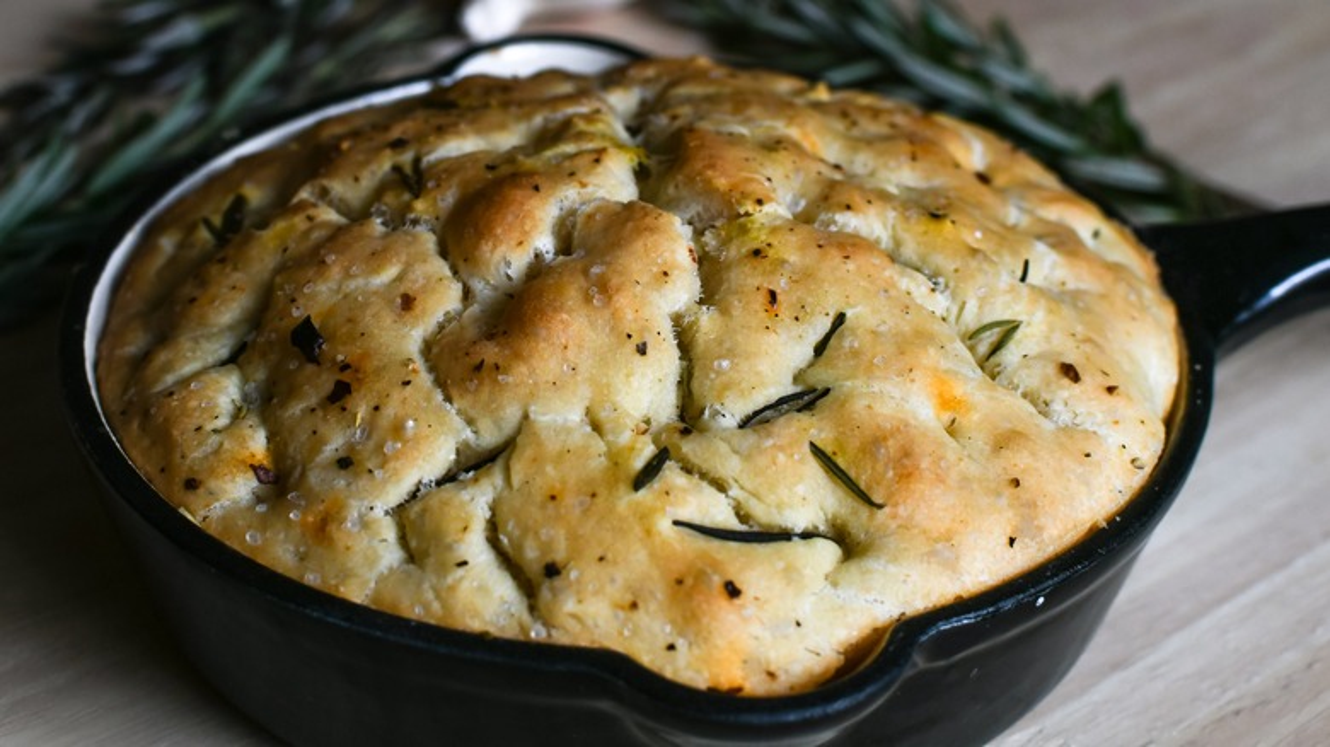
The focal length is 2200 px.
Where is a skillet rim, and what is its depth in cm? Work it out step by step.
Pixel: (580, 659)
Opposite edges: (69, 420), (1117, 565)
Span in the image = √((1117 - 69)² + (565 - 420)²) = 1058 px
Physical span ≈ 20.8 cm
Distance = focal length · physical span / span in the image = 2200 · 20.8 / 1058 = 43.3 cm
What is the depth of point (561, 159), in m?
0.51
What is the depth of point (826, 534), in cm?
44.9
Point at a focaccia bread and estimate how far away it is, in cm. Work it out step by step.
Pixel: (643, 367)
Opposite edges: (106, 350), (1172, 376)
Span in the image = √((1172 - 106)² + (376 - 350)²) = 1066 px
Physical span ≈ 22.9 cm
Distance = focal length · physical span / span in the image = 2200 · 22.9 / 1066 = 47.3 cm
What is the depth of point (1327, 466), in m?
0.60
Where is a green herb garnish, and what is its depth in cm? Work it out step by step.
Pixel: (745, 534)
Opposite edges: (670, 522), (827, 539)
Span in the image = √((827 - 670)² + (539 - 522)²) = 158 px
Physical span ≈ 3.2 cm
Distance = focal length · physical span / span in the image = 2200 · 3.2 / 158 = 44.6 cm
